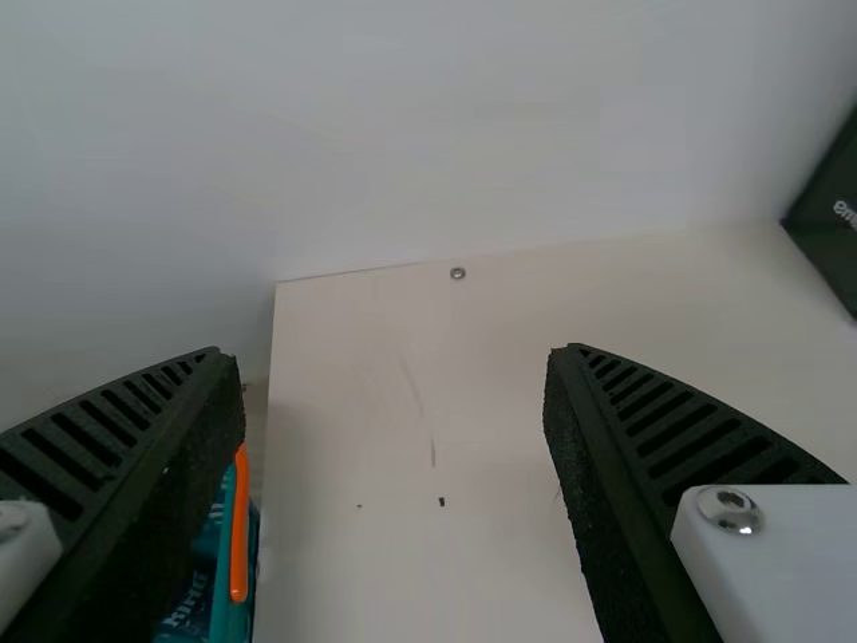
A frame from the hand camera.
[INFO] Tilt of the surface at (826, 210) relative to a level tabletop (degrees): 87
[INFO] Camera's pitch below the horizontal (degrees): 55
